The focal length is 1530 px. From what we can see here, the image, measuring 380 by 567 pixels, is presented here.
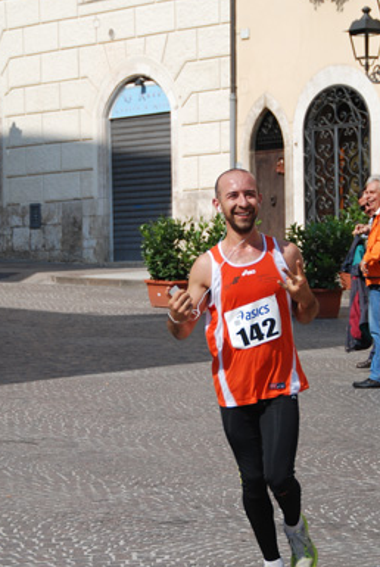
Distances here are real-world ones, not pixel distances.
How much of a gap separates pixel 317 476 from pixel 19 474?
61.9 inches

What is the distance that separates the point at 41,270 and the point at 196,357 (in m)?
12.7

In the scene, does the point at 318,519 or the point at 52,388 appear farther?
the point at 52,388

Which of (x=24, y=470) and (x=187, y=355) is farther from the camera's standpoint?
(x=187, y=355)

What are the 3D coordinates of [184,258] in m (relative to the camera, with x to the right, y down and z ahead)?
(-0.06, -0.31, 19.15)

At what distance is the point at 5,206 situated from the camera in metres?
31.5

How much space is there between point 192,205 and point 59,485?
20.4m

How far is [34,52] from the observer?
30796 mm

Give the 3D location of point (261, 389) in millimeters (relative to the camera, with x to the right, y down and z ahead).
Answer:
(253, 376, 5411)

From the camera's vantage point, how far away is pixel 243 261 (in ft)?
18.0

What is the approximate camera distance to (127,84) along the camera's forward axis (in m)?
29.3

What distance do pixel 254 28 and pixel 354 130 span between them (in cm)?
293

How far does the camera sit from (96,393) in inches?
457

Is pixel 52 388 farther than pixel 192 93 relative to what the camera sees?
No

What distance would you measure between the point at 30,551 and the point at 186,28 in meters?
22.5

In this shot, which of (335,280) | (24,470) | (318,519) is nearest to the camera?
(318,519)

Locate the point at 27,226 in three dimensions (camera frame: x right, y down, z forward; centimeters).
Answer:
(-330, -116, 3104)

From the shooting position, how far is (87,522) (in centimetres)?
680

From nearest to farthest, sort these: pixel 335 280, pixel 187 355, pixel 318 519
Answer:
pixel 318 519, pixel 187 355, pixel 335 280

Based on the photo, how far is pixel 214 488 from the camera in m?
7.65

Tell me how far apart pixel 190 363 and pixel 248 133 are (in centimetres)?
1401

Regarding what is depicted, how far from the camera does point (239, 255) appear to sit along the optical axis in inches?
216

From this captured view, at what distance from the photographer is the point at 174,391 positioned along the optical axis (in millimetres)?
11736
